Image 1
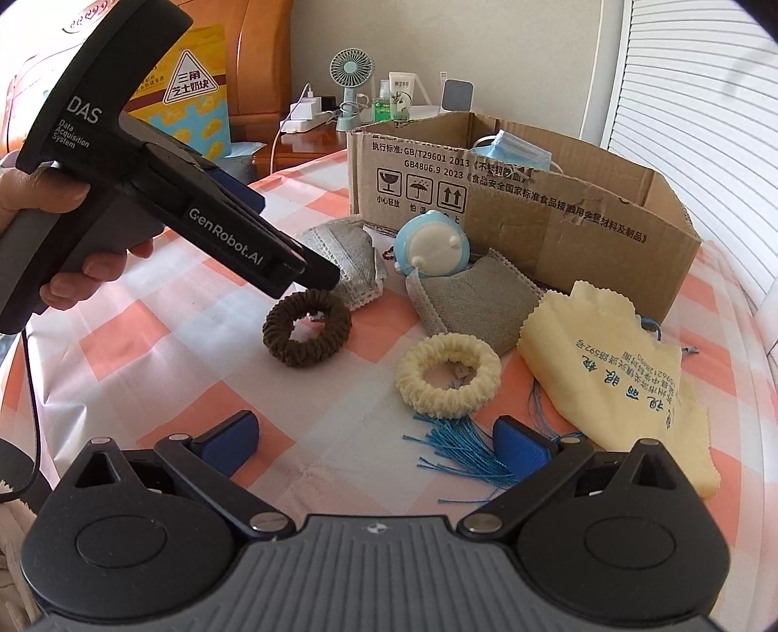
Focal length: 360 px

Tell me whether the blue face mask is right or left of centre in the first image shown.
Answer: Right.
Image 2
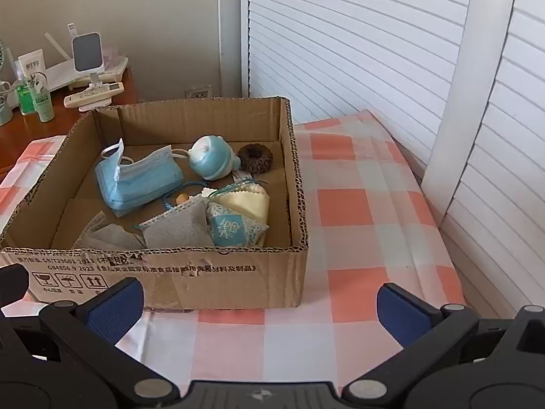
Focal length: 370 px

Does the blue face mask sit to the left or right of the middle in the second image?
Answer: Left.
